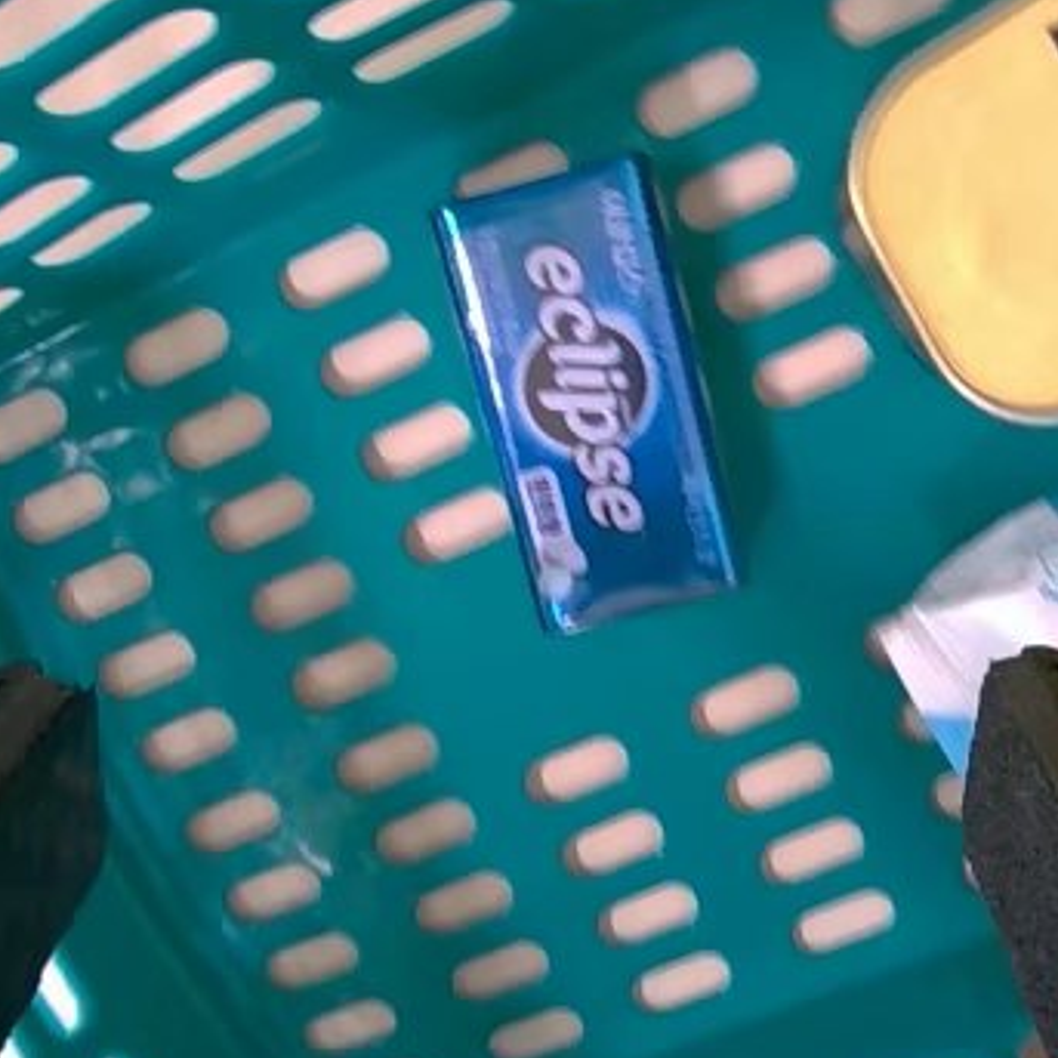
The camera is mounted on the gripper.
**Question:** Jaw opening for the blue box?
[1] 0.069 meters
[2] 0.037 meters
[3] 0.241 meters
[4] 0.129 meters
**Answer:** [2] 0.037 meters

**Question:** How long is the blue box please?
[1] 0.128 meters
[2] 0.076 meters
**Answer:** [2] 0.076 meters

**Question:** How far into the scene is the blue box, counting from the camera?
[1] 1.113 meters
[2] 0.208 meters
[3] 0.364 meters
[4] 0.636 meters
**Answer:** [2] 0.208 meters

